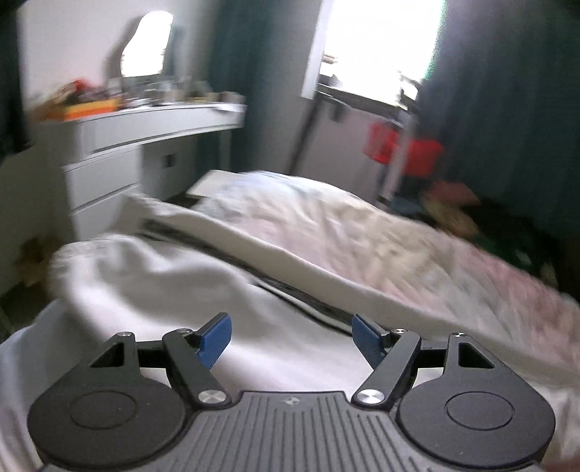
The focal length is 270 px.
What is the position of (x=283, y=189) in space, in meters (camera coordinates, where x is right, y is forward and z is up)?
(-0.024, 0.598, 0.137)

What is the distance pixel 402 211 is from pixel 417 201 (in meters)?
0.17

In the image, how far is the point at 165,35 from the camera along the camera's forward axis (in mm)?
1118

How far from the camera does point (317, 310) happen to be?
1.042ft

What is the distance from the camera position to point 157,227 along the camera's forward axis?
35.0 centimetres

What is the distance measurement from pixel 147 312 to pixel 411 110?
44.00 inches

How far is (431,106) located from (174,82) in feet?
5.08

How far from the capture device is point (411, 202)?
4.287 feet

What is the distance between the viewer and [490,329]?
0.39 m

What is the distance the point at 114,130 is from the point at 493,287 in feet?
4.39

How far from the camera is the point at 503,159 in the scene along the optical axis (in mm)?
1127

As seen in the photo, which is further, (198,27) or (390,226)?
(198,27)

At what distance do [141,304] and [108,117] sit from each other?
95.5 cm

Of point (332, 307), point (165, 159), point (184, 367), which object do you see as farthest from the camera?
point (165, 159)

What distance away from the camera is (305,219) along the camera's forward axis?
0.51m

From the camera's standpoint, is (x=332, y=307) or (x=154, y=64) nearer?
(x=332, y=307)

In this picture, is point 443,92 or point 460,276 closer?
point 460,276

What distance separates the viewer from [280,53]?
146.4 centimetres

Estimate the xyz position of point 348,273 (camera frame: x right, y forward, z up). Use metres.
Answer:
(0.088, 0.436, -0.037)

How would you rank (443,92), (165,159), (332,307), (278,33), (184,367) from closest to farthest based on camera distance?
(184,367) < (332,307) < (443,92) < (278,33) < (165,159)

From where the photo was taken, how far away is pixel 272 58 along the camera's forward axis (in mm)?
1477

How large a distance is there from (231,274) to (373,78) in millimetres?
1698

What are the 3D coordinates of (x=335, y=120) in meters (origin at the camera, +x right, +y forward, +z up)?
(0.262, 1.583, 0.836)
